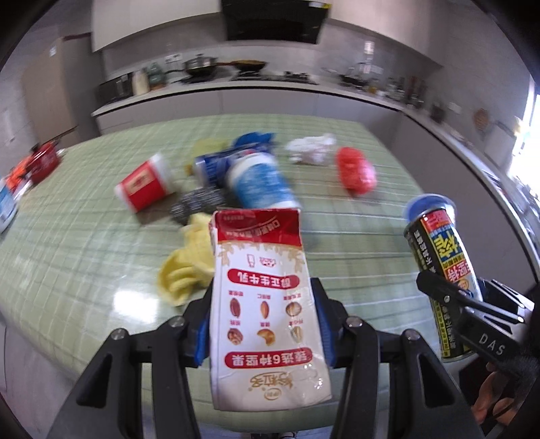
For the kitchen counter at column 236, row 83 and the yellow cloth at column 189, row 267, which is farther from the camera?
The kitchen counter.
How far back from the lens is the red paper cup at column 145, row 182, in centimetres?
24.1 centimetres.
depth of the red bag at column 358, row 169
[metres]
0.279 metres.
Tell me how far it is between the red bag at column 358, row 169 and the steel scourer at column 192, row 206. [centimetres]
23.9 centimetres.
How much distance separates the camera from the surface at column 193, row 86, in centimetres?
127.7 centimetres.
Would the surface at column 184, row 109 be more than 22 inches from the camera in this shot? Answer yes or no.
Yes.
